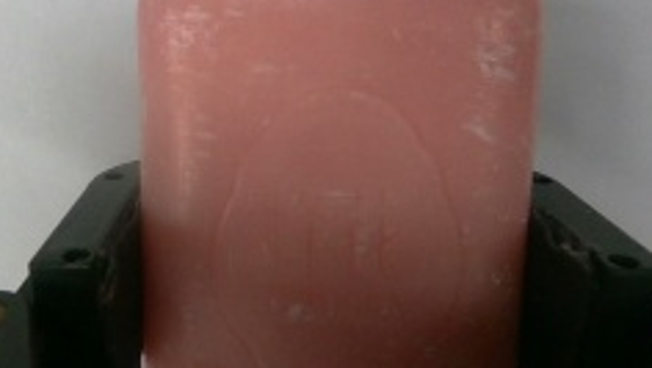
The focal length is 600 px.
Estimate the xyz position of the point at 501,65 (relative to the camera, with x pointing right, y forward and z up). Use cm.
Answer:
(1.9, 6.7, 1.3)

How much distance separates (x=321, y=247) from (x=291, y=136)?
13 millimetres

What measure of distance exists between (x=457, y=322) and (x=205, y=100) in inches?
1.50

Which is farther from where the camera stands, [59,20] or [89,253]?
[59,20]

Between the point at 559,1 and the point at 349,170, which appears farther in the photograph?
the point at 559,1

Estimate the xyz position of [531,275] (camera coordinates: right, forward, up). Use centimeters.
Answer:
(2.5, 7.6, -1.1)

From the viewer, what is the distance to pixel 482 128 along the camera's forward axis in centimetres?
6.8

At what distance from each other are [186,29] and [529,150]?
4.1 centimetres

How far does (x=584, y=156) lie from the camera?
126 mm

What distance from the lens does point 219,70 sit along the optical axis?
0.07m

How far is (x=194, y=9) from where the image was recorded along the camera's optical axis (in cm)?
6.4

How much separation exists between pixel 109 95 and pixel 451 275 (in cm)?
7.7

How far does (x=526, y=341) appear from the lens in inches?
3.06

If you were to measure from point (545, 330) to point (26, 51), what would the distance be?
0.334ft

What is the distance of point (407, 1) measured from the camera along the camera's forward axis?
6.5 cm

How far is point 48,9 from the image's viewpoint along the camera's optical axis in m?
0.11

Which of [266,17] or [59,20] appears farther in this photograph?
[59,20]

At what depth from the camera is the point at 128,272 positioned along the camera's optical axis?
0.231ft

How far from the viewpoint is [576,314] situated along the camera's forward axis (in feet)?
0.23

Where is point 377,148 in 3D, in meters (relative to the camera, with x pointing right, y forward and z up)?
(0.005, 0.067, 0.004)
